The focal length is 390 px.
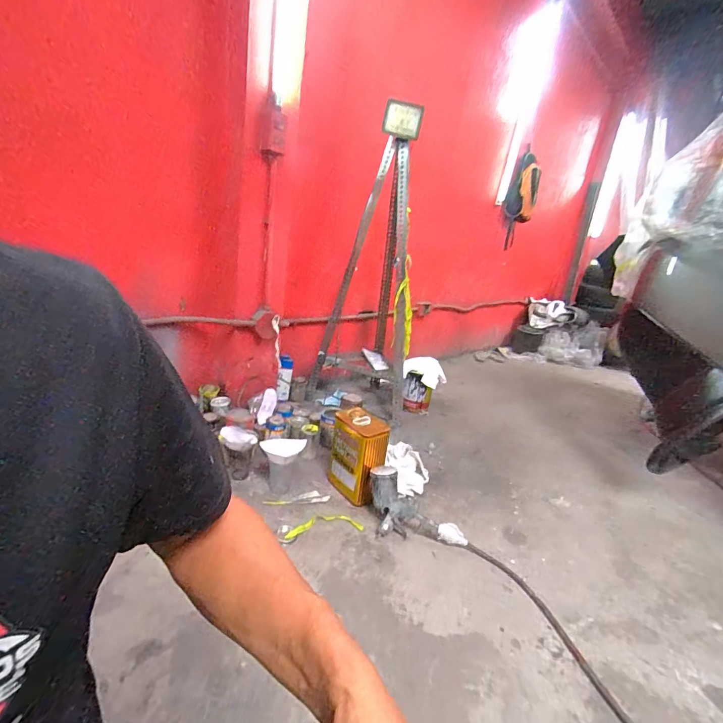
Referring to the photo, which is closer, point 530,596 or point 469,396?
point 530,596

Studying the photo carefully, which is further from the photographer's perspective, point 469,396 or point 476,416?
point 469,396

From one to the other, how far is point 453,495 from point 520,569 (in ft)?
1.022

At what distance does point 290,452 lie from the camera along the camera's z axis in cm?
114.3

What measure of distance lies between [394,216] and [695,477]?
5.096 ft

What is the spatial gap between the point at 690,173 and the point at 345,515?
4.969ft

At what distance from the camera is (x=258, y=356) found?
1487mm

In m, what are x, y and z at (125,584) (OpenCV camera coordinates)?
(-0.524, 0.496, 0.862)

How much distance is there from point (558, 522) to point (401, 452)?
1.763ft

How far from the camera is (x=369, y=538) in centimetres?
105.0

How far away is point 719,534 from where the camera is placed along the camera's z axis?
123.2cm

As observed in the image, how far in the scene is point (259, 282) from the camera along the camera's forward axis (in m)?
1.462

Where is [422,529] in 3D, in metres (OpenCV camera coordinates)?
(0.167, 0.463, 1.069)

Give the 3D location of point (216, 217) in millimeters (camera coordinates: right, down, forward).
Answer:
(-487, -482, 1302)

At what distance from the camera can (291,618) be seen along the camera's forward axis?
0.902ft

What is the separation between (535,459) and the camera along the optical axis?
1570mm

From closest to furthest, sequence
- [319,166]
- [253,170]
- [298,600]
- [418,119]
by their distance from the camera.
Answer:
[298,600] → [253,170] → [418,119] → [319,166]

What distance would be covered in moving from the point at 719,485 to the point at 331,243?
1.828m

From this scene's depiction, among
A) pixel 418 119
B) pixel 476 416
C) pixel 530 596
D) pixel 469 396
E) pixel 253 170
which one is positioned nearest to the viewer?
pixel 530 596

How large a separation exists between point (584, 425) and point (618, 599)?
4.013ft

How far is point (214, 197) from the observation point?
126.8 centimetres

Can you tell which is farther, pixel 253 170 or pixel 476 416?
pixel 476 416

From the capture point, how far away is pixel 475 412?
2017 mm
